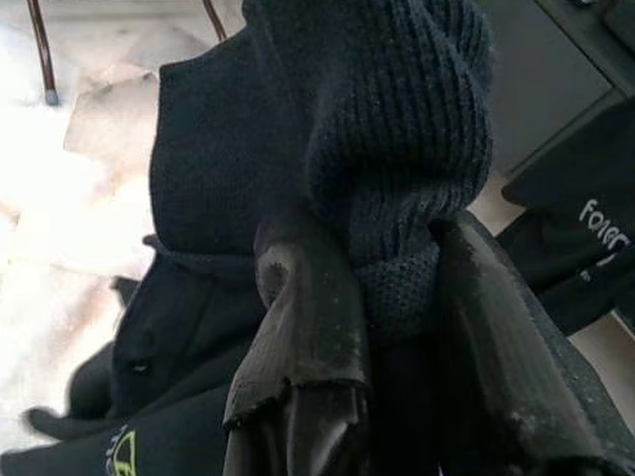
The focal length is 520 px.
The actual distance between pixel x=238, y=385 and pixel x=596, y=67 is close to 1238 millimetres.
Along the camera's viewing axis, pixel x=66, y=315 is 885 millimetres out.
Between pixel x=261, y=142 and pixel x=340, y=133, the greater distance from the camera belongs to pixel x=261, y=142.
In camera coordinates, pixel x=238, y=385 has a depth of 63 millimetres.
